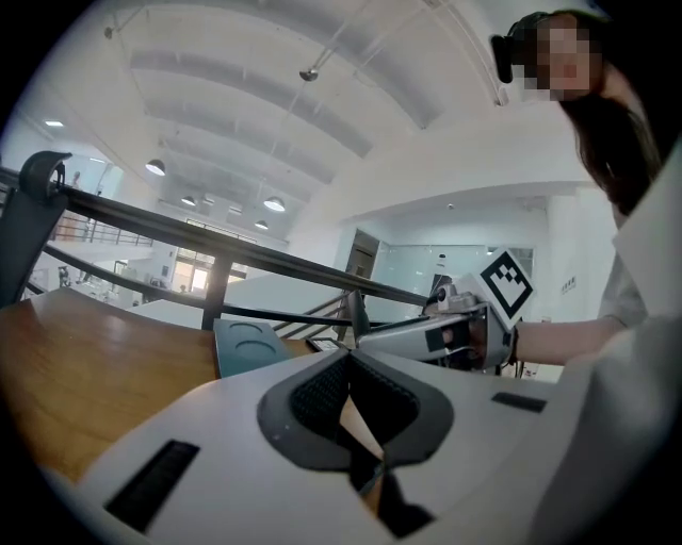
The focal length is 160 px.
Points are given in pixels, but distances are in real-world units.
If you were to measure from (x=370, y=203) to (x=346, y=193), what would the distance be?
92.5 cm

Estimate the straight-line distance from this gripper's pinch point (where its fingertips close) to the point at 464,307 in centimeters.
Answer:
11.1

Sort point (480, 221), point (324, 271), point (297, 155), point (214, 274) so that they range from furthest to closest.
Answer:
point (297, 155), point (480, 221), point (324, 271), point (214, 274)

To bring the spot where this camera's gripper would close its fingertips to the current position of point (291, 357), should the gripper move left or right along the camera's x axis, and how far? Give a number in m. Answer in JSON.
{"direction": "left", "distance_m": 0.113}

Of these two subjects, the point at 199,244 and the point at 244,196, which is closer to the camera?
the point at 199,244

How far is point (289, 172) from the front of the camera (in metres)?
3.656

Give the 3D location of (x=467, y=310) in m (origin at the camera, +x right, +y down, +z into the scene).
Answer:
(0.111, 0.035, 0.123)

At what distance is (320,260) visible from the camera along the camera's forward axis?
376.5 cm

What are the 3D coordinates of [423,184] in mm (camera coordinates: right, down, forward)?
(971, -1068, 1713)

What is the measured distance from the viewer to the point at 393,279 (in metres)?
4.050

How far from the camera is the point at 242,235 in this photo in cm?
517.3

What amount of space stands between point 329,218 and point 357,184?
98.7cm

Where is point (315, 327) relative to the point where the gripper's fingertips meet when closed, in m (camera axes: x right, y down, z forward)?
(-0.402, 0.729, 2.073)

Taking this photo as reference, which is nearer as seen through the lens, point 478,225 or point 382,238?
point 478,225

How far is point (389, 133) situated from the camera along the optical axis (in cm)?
224.2

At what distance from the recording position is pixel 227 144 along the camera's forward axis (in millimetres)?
2711

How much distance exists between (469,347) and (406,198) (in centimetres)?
216.8

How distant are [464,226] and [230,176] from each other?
20.120 ft

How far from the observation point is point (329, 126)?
2.342 m

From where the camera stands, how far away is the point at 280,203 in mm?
3301

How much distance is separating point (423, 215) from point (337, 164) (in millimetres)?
2197

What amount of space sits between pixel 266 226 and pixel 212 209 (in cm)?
196.2

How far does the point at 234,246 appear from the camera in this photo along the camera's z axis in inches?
17.19

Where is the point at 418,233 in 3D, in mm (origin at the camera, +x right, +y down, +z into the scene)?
(1767, -914, 3589)

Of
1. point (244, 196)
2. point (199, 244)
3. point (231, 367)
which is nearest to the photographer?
point (231, 367)

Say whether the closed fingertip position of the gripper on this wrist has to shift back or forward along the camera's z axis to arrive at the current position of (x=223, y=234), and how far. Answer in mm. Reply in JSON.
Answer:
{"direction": "forward", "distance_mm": 306}

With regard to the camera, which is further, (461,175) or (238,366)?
(461,175)
